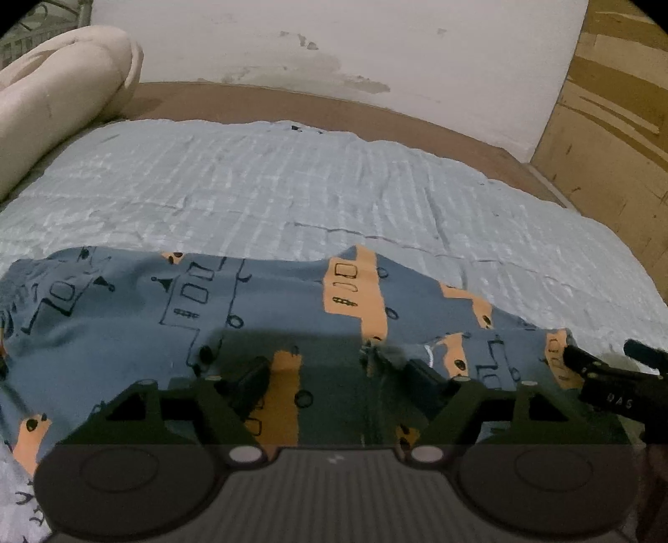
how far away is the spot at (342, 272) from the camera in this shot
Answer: Estimated at 223 mm.
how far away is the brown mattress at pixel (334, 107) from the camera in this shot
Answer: Estimated at 912 mm.
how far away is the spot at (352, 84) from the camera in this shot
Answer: Estimated at 1057 mm.
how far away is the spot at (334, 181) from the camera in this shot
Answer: Estimated at 348 mm.
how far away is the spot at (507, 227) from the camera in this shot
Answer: Estimated at 357 mm.
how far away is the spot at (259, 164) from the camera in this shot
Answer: Estimated at 349 mm.
